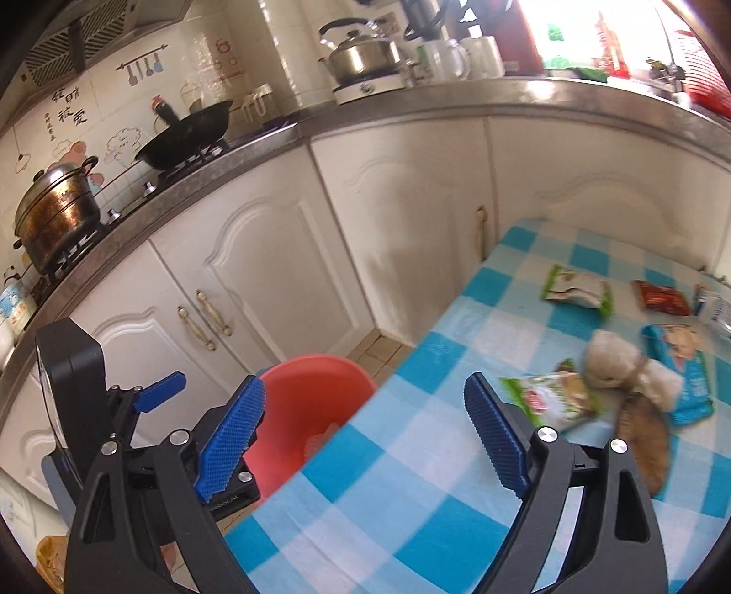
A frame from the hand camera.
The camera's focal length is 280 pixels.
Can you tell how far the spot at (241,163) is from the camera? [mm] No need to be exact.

Approximately 468 millimeters

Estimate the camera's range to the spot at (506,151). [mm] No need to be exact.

Approximately 327 millimeters

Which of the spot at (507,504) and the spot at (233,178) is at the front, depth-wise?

The spot at (507,504)

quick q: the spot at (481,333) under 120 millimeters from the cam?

No

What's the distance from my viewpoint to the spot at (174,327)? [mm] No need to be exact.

Approximately 479 millimeters

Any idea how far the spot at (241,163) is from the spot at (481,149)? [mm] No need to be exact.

Approximately 437 millimeters

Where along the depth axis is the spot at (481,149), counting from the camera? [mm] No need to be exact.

Approximately 351 millimeters

